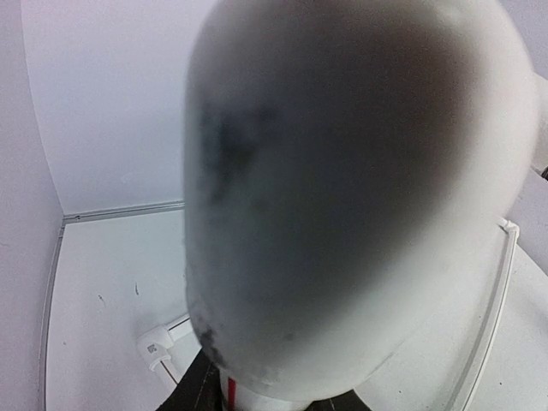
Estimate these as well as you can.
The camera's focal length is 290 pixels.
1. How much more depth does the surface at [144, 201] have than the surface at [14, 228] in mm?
Seen from the camera, the surface at [144, 201] lies further off than the surface at [14, 228] by about 290 mm.
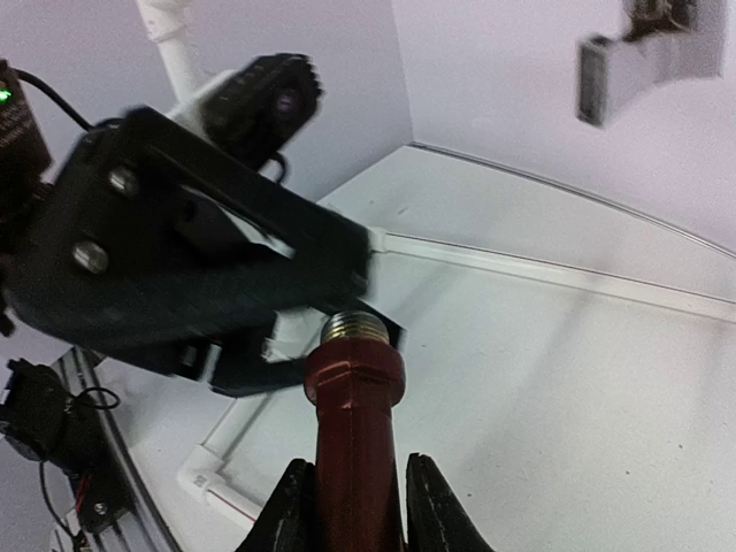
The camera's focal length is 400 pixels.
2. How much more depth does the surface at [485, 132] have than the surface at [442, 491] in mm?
Seen from the camera, the surface at [485, 132] lies further off than the surface at [442, 491] by about 600 mm.
